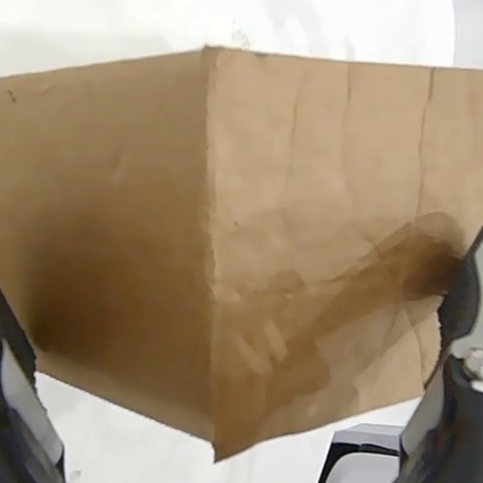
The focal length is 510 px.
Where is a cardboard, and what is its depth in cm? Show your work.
Location: (229, 245)
Edges: (214, 445), (247, 51)
Apparent span = sqrt((247 - 214)**2 + (445 - 51)**2) = 395 px
Physical span ~ 7.6 cm
Distance = focal length * physical span / apparent span = 510 * 7.6 / 395 = 9.8 cm
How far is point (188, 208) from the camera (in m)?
0.090
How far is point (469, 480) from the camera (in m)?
0.067
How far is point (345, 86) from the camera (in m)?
0.097
